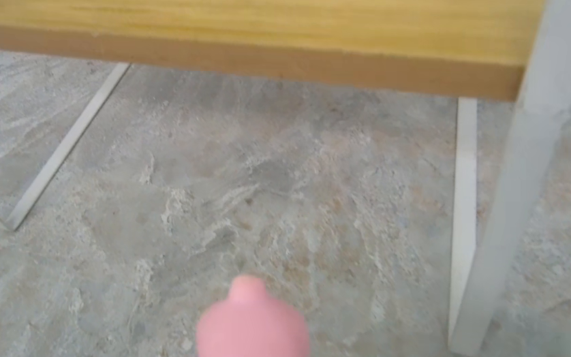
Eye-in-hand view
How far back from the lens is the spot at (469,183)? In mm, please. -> 291
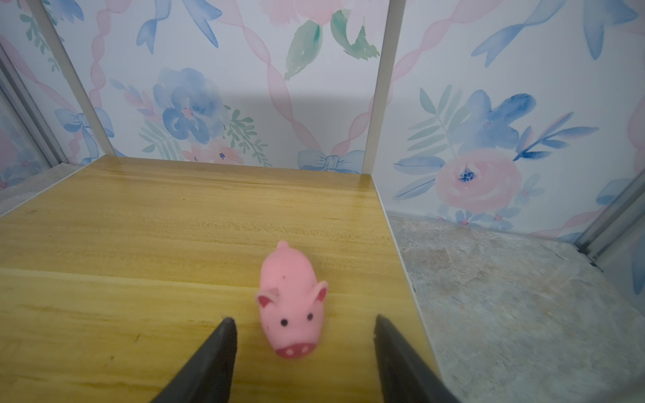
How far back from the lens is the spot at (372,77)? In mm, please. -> 372
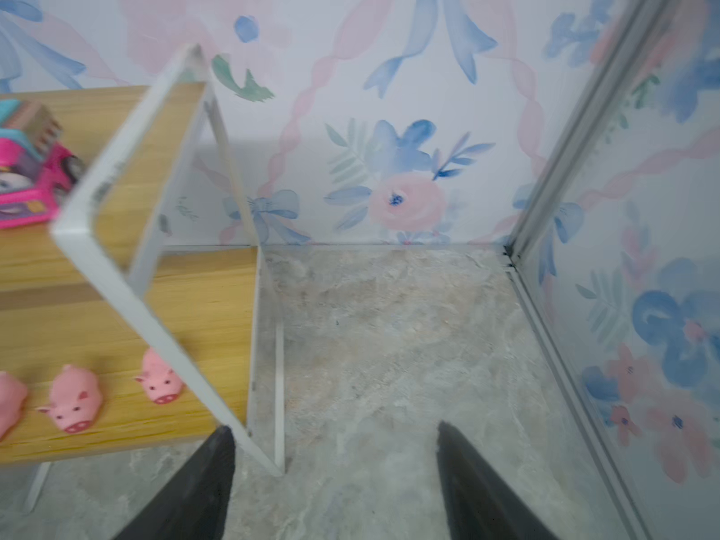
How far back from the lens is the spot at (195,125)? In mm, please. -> 192
